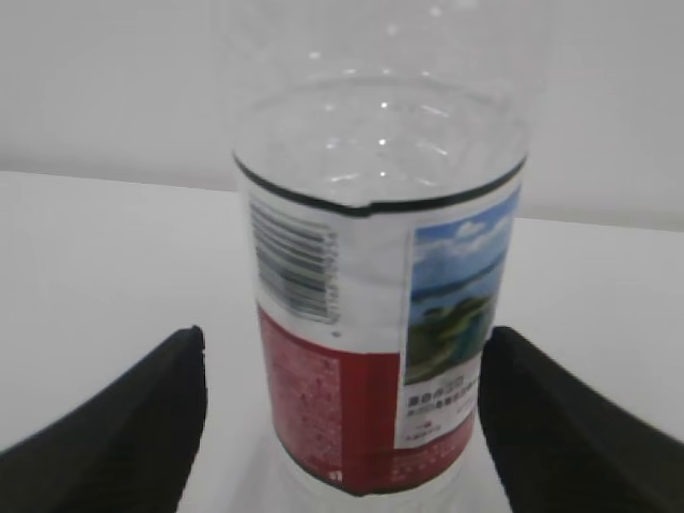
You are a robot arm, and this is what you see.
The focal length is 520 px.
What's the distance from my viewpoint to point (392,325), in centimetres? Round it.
11 centimetres.
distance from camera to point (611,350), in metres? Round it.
0.23 metres.
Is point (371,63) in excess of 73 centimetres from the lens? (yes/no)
No.
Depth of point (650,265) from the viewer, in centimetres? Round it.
27 centimetres.
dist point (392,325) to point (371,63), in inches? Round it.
9 inches.
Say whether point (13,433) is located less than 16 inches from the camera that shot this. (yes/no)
Yes.
